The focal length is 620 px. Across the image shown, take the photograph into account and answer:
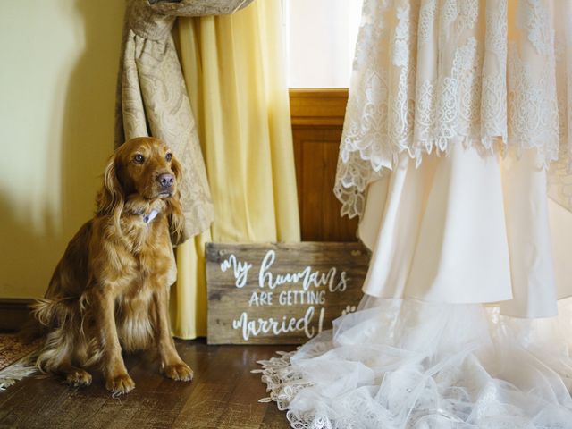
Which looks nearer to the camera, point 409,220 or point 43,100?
point 409,220

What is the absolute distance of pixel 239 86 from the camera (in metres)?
1.90

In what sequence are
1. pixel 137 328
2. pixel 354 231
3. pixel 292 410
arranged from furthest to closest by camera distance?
pixel 354 231, pixel 137 328, pixel 292 410

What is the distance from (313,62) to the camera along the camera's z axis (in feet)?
6.61

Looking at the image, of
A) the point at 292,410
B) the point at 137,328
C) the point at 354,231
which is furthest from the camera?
the point at 354,231

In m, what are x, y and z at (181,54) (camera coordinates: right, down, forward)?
(-0.32, -0.49, 1.91)

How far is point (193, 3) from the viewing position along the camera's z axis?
1695mm

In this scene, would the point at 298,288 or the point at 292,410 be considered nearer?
the point at 292,410

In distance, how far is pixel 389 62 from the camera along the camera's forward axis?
1.59m

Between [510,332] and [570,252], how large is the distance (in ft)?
0.88

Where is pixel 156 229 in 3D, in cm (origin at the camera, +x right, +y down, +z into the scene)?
(-35, 4, 168)

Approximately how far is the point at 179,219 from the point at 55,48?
30.7 inches

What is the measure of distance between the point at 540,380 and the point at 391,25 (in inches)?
37.4

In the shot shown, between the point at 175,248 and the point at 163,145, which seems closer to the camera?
the point at 163,145

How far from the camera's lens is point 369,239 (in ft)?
5.76

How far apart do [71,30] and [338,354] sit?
1321mm

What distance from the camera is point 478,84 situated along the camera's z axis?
1.52 meters

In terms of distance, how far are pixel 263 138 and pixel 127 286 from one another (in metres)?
0.60

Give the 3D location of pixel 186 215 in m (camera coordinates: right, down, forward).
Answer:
(-0.29, 0.00, 1.84)

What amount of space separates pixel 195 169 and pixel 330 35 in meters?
0.61

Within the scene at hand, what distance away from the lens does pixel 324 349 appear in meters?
1.80

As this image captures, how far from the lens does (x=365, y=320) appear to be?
1.76 meters

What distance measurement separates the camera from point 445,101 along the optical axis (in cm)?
148
